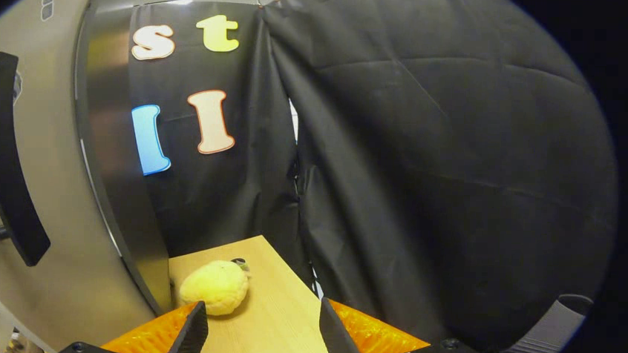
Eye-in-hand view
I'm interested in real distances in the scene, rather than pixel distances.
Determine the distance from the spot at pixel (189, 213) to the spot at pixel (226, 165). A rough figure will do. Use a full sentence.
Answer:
The distance separating the spot at pixel (189, 213) and the spot at pixel (226, 165) is roughly 11 inches.
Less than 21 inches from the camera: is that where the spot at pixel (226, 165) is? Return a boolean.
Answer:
false
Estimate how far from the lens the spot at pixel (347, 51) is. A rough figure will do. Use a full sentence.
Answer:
In camera coordinates, the spot at pixel (347, 51) has a depth of 26 inches.
